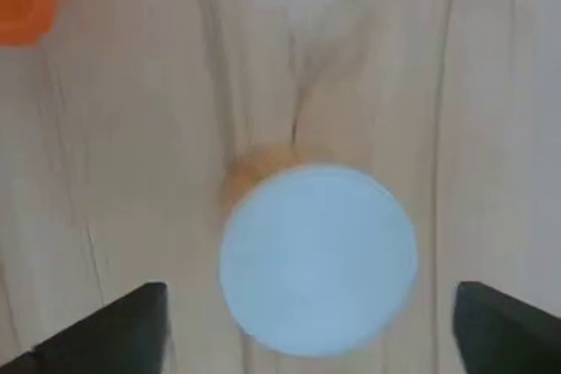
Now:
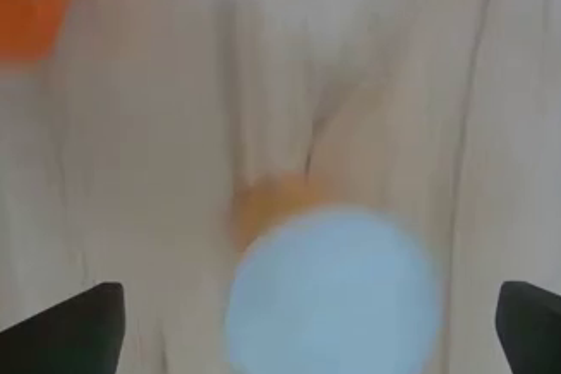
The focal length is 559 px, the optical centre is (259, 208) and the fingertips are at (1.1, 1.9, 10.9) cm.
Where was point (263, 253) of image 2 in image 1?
[249, 212]
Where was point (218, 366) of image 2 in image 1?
[218, 327]
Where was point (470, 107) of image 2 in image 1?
[445, 73]
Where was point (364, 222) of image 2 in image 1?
[344, 179]
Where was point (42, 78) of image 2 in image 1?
[40, 62]
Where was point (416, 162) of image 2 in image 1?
[395, 126]
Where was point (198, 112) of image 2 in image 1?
[187, 88]
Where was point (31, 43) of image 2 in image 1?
[29, 33]
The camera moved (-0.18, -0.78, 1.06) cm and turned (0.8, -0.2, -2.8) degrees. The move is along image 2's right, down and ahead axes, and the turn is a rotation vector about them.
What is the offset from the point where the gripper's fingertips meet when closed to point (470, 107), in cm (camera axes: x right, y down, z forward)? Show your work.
Same point in image 1: (445, 73)
Lens distortion: small
With the camera's turn undone = (445, 73) rotated by (-0.8, 0.2, 2.8) degrees = (453, 90)
Shift in x = 453 - 470 = -17 px
Pixels from centre = 453 - 259 = 194 px
Depth = (focal length * move right - pixels from centre * move ahead) / shift = (559 * (-0.18) - 194 * 1.06) / (-17) = (-100.62 - 205.64) / (-17) = -306.26 / (-17) = 18.0 cm
Right of the camera = (x - centre x) * depth / focal length = (470 - 259) * 18.0 / 559 = 6.8 cm
Down from the camera = (y - centre y) * depth / focal length = (107 - 208) * 18.0 / 559 = -3.3 cm
From the fingertips = (right, down, depth) - fingertips = (6.8, -3.3, 18.0) - (1.1, 1.9, 10.9) = (5.7, -5.2, 7.1) cm
Is that point where the fingertips would close? no
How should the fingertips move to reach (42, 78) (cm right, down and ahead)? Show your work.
Same point in image 1: (40, 62)
Lens distortion: small
With the camera's turn undone = (40, 62) rotated by (-0.8, 0.2, 2.8) degrees = (50, 60)
Shift in y = 60 - 78 = -18 px
Pixels from centre = 60 - 208 = -148 px
Depth = (focal length * move down - pixels from centre * move ahead) / shift = (559 * (-0.78) - (-148) * 1.06) / (-18) = (-436.02 - (-156.88)) / (-18) = -279.14 / (-18) = 15.5 cm
Right of the camera = (x - centre x) * depth / focal length = (42 - 259) * 15.5 / 559 = -6.0 cm
Down from the camera = (y - centre y) * depth / focal length = (78 - 208) * 15.5 / 559 = -3.6 cm
From the fingertips = (right, down, depth) - fingertips = (-6.0, -3.6, 15.5) - (1.1, 1.9, 10.9) = (-7.1, -5.5, 4.6) cm
Is that point where the fingertips would close? no
